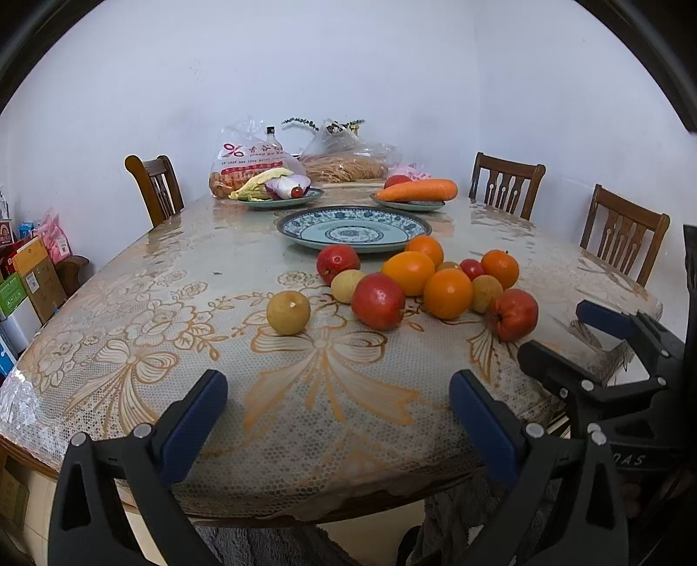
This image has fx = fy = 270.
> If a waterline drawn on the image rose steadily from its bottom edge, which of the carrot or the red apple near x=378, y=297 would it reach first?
the red apple
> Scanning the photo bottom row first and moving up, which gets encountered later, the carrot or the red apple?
the carrot
